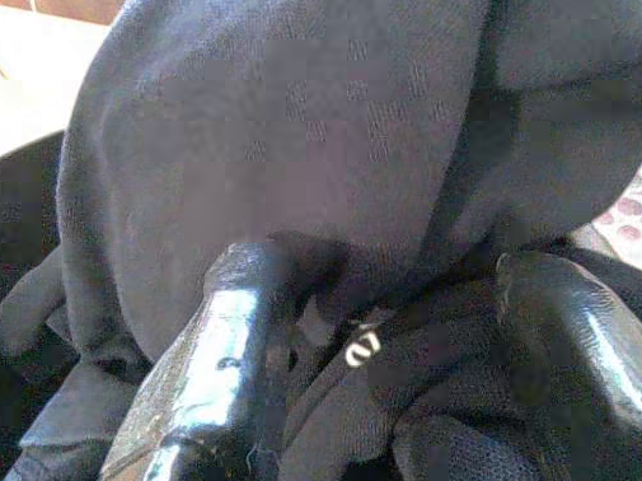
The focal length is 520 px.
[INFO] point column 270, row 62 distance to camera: 9.4 centimeters
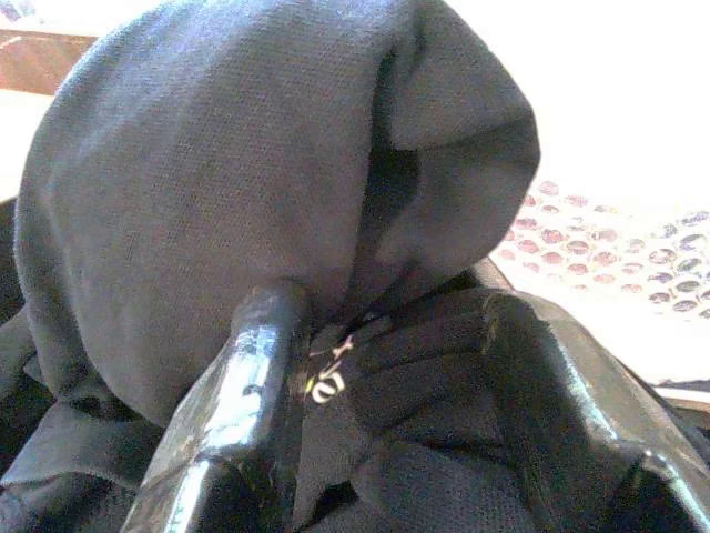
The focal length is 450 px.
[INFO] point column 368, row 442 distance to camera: 10.8 centimeters
